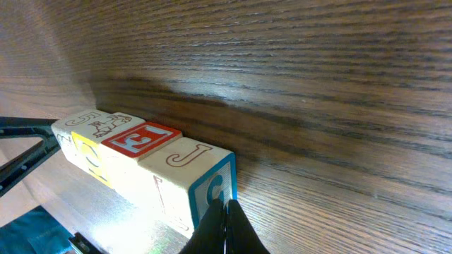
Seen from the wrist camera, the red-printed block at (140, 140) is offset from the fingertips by 1.6 in left.
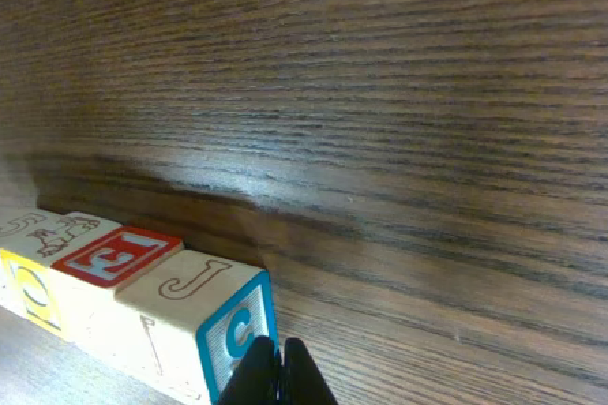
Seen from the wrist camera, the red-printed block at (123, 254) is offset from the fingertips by 1.8 in left.
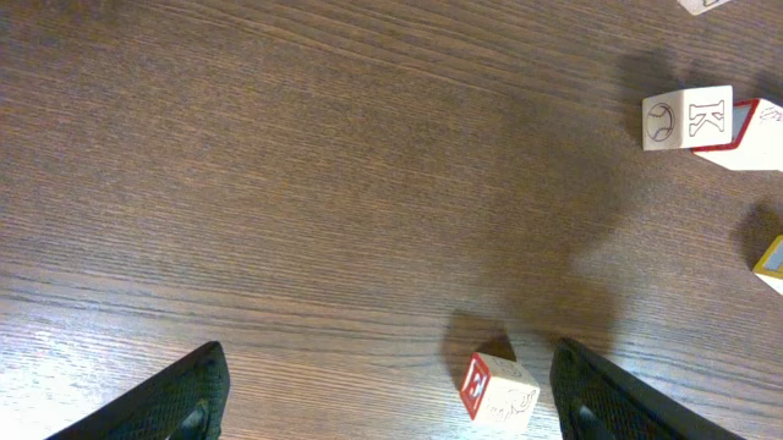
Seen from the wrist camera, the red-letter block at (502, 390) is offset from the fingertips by 2.3 in right.
